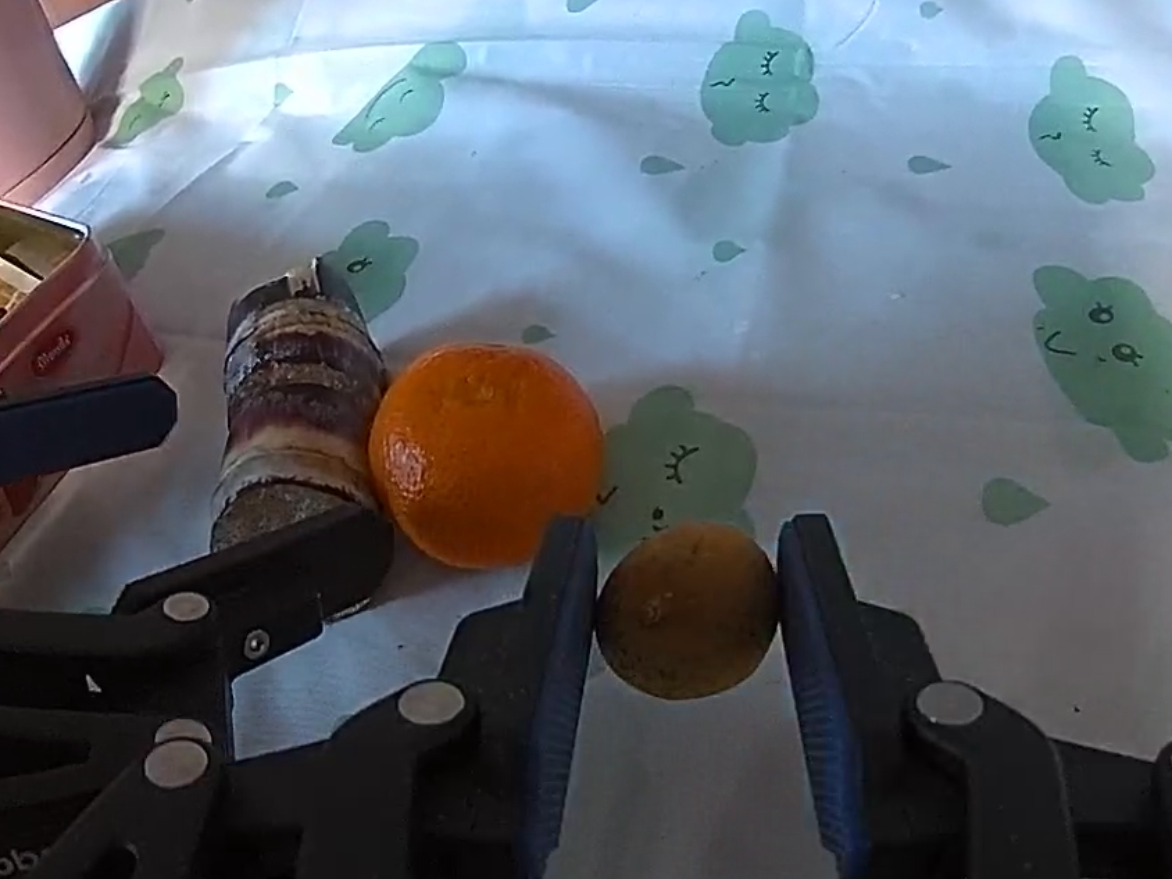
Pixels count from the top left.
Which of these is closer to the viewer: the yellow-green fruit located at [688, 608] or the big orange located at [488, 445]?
the yellow-green fruit
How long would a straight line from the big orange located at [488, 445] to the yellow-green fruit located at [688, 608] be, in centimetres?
5.7 cm
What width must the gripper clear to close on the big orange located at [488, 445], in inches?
1.8 in
